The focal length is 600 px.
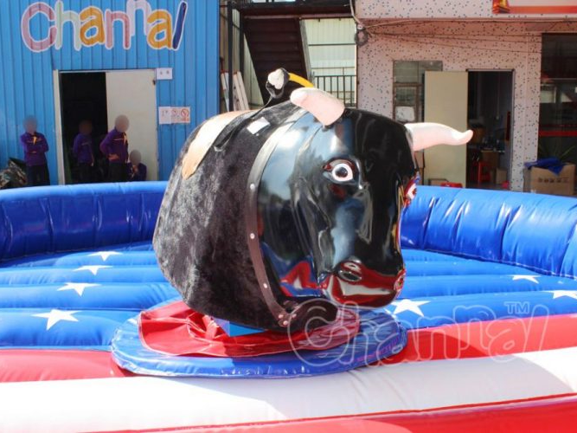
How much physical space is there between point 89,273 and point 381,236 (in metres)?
2.30

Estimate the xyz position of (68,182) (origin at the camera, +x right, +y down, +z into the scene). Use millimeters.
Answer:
(-3718, -578, 10090)

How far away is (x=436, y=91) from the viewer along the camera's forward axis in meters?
10.3

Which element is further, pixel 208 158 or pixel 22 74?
pixel 22 74

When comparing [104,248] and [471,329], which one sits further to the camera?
[104,248]

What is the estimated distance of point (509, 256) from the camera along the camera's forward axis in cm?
373

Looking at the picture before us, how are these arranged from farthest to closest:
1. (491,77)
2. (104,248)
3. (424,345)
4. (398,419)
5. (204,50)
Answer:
(491,77) → (204,50) → (104,248) → (424,345) → (398,419)

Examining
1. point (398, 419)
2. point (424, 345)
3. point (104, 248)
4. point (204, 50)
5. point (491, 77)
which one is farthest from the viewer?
point (491, 77)

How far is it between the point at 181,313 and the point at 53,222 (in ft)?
8.13

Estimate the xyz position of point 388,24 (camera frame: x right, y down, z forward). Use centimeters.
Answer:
(163, -311, 964)

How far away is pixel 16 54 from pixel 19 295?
7966 mm

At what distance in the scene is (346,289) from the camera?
58.1 inches

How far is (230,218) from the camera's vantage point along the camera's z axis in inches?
68.3

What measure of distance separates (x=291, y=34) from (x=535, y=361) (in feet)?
31.6

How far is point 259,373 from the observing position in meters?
1.72

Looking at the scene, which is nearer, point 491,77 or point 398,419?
point 398,419

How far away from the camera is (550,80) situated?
41.0ft

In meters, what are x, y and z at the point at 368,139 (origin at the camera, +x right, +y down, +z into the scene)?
(0.21, -0.20, 1.57)

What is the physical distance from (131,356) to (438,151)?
30.5ft

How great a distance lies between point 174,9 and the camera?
9205 millimetres

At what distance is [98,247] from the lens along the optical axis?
4.44m

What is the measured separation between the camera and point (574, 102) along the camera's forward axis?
12610mm

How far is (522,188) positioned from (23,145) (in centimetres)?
814
